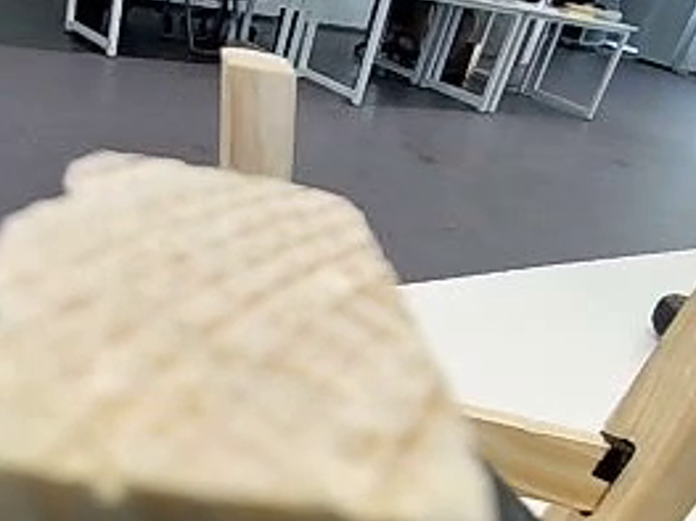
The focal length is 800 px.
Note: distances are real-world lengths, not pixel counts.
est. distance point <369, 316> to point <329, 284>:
0.2 inches
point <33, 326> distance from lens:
2.3 inches
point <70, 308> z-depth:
2.4 inches
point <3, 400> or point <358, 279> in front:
point <3, 400>
